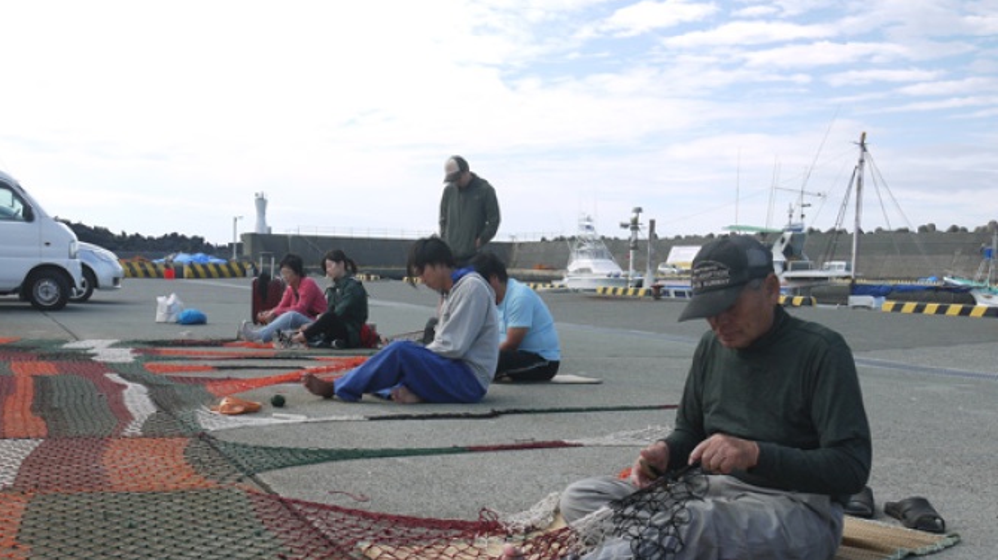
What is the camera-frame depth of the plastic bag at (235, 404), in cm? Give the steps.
Opposite edges: (210, 408), (261, 408)
Physical size across the view: about 28.8 cm
Size in pixels = 261 - 210 = 51 px
Focal length: about 1010 px
Distance from the camera = focal length * physical size / size in pixels = 1010 * 28.8 / 51 = 570.4 cm
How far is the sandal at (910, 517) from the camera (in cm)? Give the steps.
Opposite edges: (883, 508), (945, 520)
Physical size across the view: about 21.6 cm
Size in pixels = sqrt((945 - 883)^2 + (520 - 508)^2) = 63 px
Distance from the camera = focal length * physical size / size in pixels = 1010 * 21.6 / 63 = 346.3 cm
